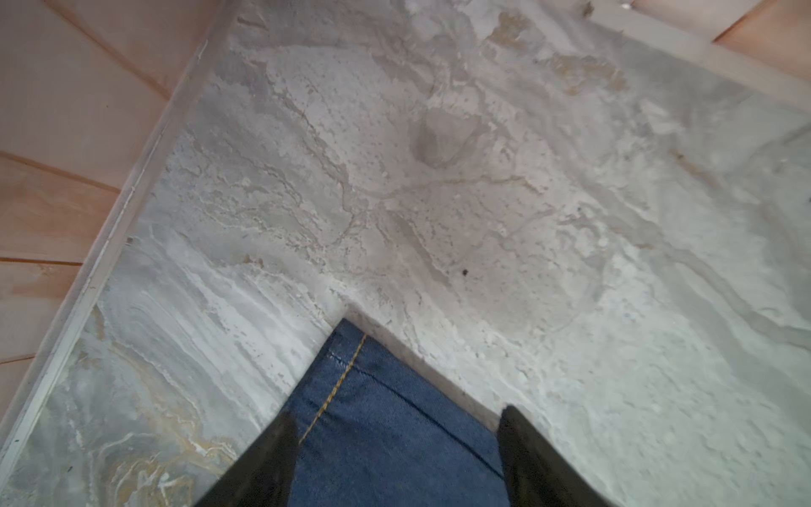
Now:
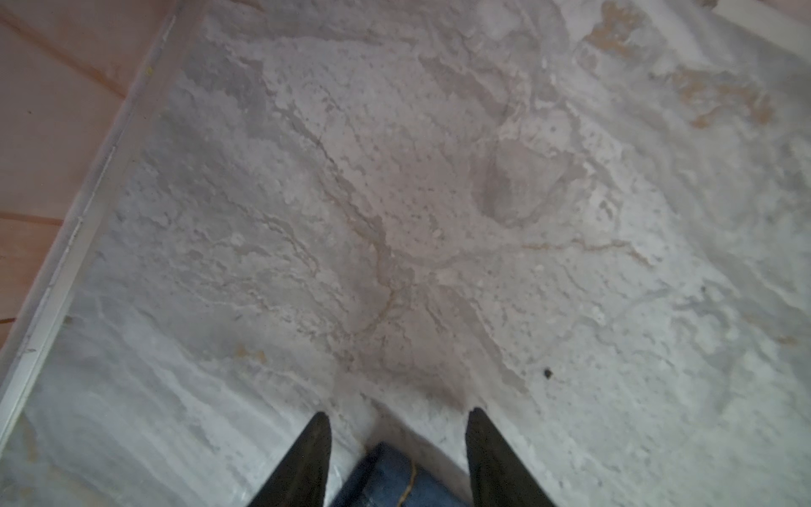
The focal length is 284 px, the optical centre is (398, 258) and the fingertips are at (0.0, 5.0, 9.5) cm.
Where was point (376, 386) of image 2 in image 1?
[341, 283]
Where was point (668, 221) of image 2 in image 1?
[551, 161]
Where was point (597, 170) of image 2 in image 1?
[498, 127]
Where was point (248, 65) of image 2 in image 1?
[256, 65]
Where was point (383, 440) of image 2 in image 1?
[344, 318]
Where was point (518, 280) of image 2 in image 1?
[443, 206]
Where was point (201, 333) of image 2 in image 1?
[220, 247]
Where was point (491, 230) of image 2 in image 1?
[422, 171]
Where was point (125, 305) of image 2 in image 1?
[168, 229]
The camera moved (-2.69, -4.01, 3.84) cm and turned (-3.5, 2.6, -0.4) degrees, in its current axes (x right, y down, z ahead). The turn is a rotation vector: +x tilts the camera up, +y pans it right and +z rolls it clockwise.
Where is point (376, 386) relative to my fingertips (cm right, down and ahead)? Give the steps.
In image 1: (341, 283)
Lens distortion: small
Corrected for the turn = (341, 283) rotated by (3.5, -2.6, 0.4) degrees = (328, 265)
Shift in y = 265 − 386 = -121 px
Pixels from centre = 265 − 258 = 7 px
Depth = (focal length × move down − pixels from centre × move ahead) / shift = (284 × (-4.01) − 7 × 3.84) / (-121) = (-1138.84 − 26.88) / (-121) = -1165.72 / (-121) = 9.6 cm
Right of the camera ≈ -0.7 cm
Down from the camera ≈ 4.1 cm
Offset = (right, down, depth) − fingertips = (-0.7, 4.1, 9.6) − (0.0, 5.0, 9.5) = (-0.7, -0.9, 0.1) cm
Would the fingertips close on that exact spot? maybe
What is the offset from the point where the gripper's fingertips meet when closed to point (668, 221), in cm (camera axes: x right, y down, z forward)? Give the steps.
In image 1: (551, 161)
Lens distortion: small
Corrected for the turn = (551, 161) rotated by (3.5, -2.6, 0.4) degrees = (539, 145)
Shift in x = 539 − 668 = -129 px
Pixels from centre = 539 − 398 = 141 px
Depth = (focal length × move right − pixels from centre × move ahead) / shift = (284 × (-2.69) − 141 × 3.84) / (-129) = (-763.96 − 541.44) / (-129) = -1305.4 / (-129) = 10.1 cm
Right of the camera = (x − centre x) × depth / focal length = (668 − 398) × 10.1 / 284 = 9.6 cm
Down from the camera = (y − centre y) × depth / focal length = (221 − 258) × 10.1 / 284 = -1.3 cm
Offset = (right, down, depth) − fingertips = (9.6, -1.3, 10.1) − (0.0, 5.0, 9.5) = (9.6, -6.3, 0.6) cm
Would the fingertips close on that exact spot? no
